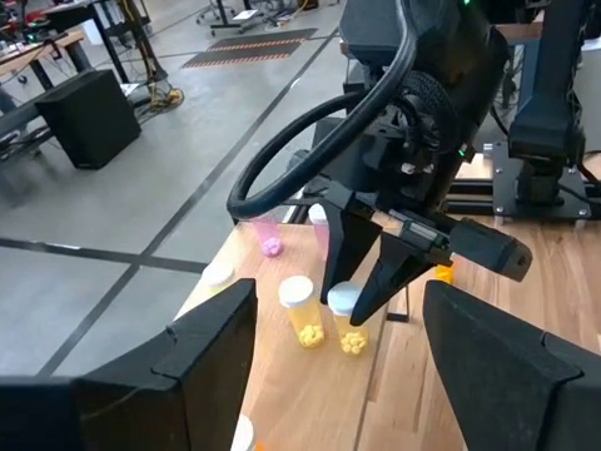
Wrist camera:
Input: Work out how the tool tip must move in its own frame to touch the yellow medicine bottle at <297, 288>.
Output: left by 2.2 cm / down by 9.0 cm / forward by 17.4 cm
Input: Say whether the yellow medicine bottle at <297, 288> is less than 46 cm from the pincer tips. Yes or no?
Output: yes
